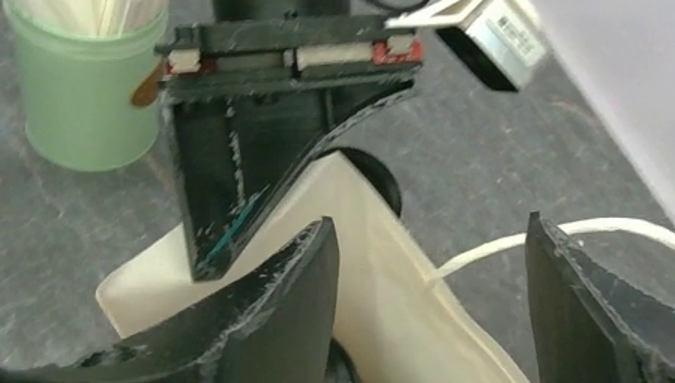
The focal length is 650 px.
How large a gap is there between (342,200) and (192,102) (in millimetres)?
103

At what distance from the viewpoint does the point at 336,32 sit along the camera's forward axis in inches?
9.62

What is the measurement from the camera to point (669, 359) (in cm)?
6.7

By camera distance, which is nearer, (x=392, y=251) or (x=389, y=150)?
(x=392, y=251)

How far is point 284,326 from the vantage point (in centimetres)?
9.9

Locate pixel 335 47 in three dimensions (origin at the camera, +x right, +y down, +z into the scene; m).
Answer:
(0.000, -0.055, 0.247)

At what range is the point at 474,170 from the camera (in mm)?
699

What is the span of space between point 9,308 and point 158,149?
0.177 metres

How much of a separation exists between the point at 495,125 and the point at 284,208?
0.491 meters

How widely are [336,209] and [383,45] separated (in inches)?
4.30

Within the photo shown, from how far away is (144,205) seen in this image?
583 millimetres

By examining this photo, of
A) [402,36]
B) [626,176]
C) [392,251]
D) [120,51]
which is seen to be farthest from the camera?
[626,176]

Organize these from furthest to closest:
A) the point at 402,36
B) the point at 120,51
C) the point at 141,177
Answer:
the point at 141,177 → the point at 120,51 → the point at 402,36

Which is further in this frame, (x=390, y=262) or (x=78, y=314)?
(x=78, y=314)

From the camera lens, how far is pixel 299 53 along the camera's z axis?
0.246 m

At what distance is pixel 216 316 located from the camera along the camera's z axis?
0.308 ft

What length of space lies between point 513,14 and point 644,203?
569mm

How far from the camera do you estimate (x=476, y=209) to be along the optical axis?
2.193 ft

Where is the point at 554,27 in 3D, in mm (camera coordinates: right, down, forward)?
(308, -232, 876)

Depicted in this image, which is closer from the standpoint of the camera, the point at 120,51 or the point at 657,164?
the point at 120,51

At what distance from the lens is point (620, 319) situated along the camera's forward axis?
0.083 metres

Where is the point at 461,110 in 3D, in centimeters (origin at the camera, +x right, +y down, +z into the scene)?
(14.7, -9.5, 74.6)
